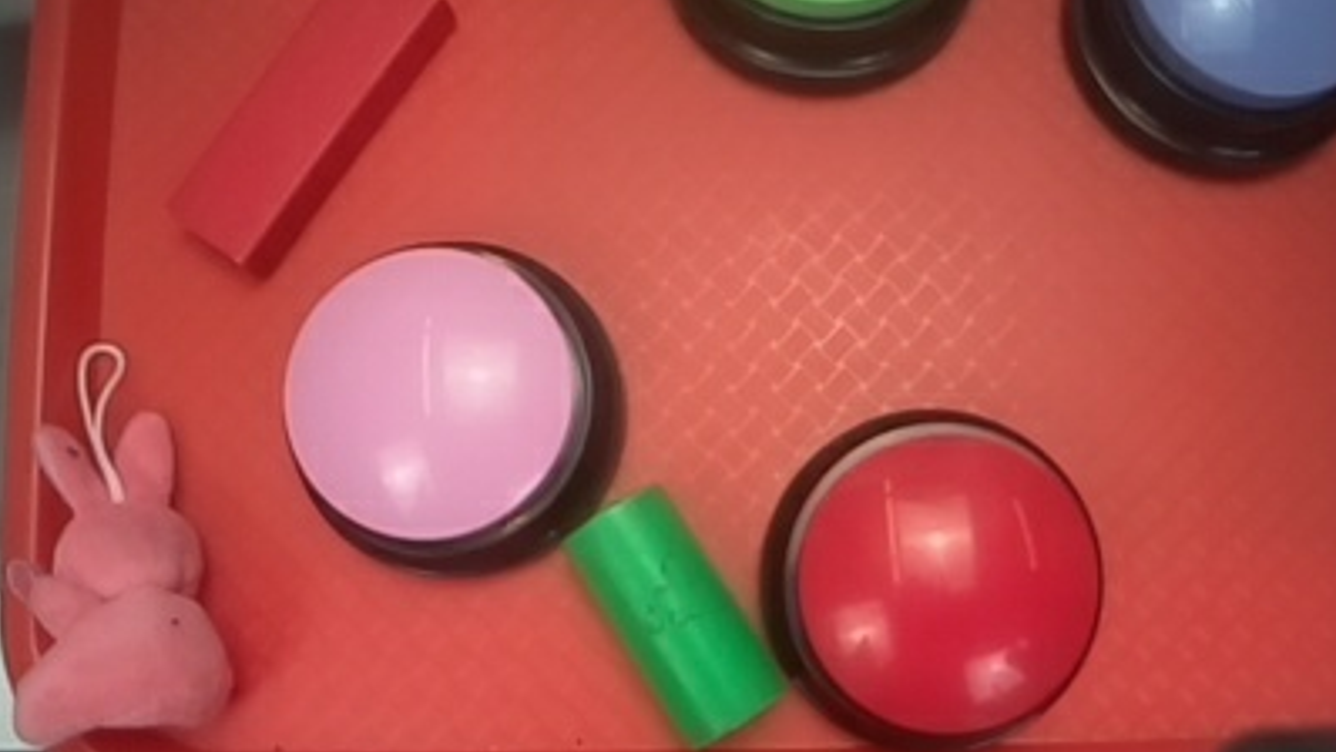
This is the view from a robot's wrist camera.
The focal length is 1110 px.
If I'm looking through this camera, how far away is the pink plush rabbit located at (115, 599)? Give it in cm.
26.2 cm
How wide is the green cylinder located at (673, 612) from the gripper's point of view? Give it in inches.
1.1 in
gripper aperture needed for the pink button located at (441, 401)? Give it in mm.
74 mm
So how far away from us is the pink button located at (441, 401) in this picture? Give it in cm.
26.2 cm
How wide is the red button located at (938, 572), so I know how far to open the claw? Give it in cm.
7.7 cm
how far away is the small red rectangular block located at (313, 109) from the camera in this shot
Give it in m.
0.289 m
